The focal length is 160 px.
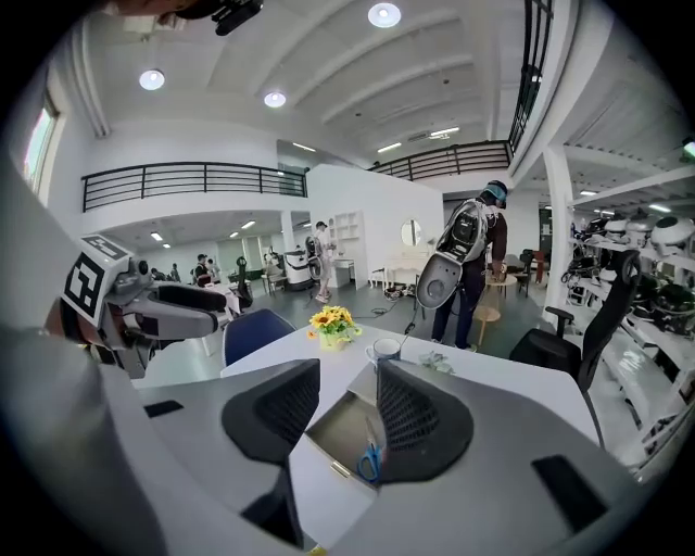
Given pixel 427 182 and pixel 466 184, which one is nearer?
pixel 466 184

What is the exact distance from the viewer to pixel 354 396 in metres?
0.402

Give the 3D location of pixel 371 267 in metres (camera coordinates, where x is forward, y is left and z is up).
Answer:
(4.062, -0.578, 0.320)

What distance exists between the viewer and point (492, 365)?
16.68 inches

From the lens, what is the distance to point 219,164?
9.919 ft

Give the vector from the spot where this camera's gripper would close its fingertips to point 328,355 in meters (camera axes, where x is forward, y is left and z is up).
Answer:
(0.509, 0.073, -0.245)

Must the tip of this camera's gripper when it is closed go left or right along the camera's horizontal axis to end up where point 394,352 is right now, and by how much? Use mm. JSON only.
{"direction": "right", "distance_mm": 126}

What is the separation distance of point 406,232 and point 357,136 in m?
6.094

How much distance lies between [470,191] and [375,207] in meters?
2.772

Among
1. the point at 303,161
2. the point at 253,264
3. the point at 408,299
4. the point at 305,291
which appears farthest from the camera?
the point at 253,264

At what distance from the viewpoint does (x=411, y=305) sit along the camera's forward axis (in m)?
2.750

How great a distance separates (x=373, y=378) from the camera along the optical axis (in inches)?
16.62

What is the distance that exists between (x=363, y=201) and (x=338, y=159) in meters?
4.109

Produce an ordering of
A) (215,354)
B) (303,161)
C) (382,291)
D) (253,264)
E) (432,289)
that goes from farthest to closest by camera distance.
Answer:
1. (253,264)
2. (303,161)
3. (382,291)
4. (215,354)
5. (432,289)

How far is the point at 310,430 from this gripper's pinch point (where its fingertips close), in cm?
35.1

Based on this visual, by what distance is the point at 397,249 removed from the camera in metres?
3.552

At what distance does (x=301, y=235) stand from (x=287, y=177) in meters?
3.424

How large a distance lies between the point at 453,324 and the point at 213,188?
577.2 cm

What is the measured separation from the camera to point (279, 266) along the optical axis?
4.310 m

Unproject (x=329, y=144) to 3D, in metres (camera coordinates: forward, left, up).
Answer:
(5.445, 0.767, 5.417)

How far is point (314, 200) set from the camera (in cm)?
472.1

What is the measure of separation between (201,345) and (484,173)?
691.7 centimetres

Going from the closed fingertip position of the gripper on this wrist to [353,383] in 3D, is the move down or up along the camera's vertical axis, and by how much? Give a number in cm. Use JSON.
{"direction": "down", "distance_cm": 23.3}

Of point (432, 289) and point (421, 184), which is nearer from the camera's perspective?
point (432, 289)

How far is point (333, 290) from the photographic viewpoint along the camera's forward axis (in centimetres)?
418.9

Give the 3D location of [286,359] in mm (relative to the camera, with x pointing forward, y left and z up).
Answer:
(597, 251, -318)

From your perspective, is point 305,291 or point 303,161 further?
point 303,161
